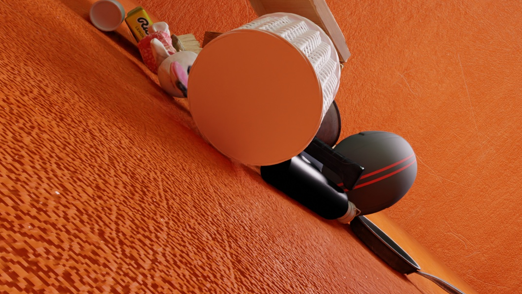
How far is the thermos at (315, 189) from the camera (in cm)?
76.2
